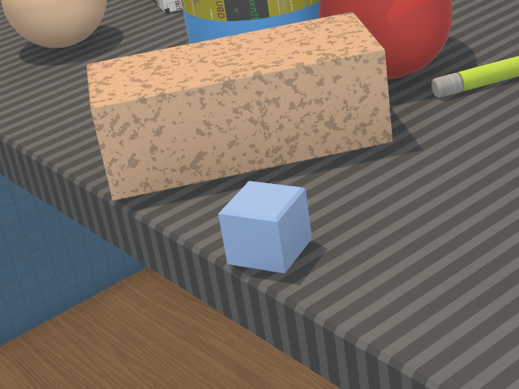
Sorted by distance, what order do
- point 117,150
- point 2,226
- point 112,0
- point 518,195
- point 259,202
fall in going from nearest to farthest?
point 259,202, point 518,195, point 117,150, point 112,0, point 2,226

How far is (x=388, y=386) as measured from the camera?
357mm

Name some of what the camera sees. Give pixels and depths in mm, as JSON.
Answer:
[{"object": "block", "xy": [265, 226], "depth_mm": 395}]

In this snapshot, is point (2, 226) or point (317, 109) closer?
point (317, 109)

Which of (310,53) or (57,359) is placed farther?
(57,359)

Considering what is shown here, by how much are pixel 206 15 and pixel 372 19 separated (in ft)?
0.314

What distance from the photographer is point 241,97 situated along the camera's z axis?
1.520 ft

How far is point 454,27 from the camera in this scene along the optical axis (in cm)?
60.5

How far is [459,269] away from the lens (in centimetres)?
39.1

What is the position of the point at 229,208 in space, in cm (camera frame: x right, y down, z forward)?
(-1.2, 0.6, 40.3)

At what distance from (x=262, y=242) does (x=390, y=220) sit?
0.201 ft

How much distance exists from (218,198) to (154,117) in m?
0.046

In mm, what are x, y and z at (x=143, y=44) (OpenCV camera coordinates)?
(-74, -96, 654)

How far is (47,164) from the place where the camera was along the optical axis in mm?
523

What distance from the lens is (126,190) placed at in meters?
0.474

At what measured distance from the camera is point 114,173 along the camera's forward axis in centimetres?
46.9

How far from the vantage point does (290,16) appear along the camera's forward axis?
21.64 inches

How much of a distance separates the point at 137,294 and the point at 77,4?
41.94 inches
